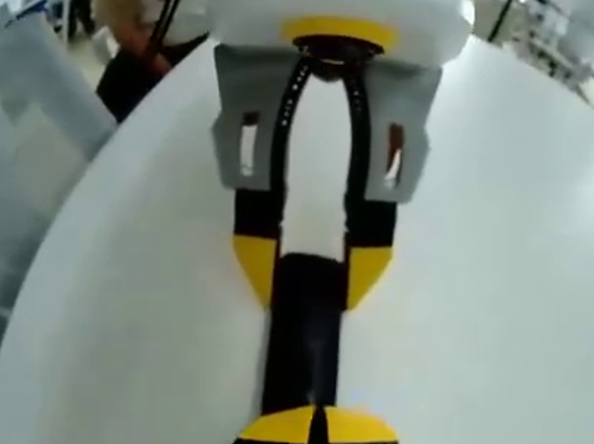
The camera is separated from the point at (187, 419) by 136 mm.
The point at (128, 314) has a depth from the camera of 166 mm.
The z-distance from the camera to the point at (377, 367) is 158 mm.
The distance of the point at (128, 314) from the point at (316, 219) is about 138 mm.
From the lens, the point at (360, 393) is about 149 mm away.
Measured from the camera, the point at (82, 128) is 246 mm away.
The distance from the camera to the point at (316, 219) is 209 mm.
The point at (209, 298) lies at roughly 175 mm from the camera.
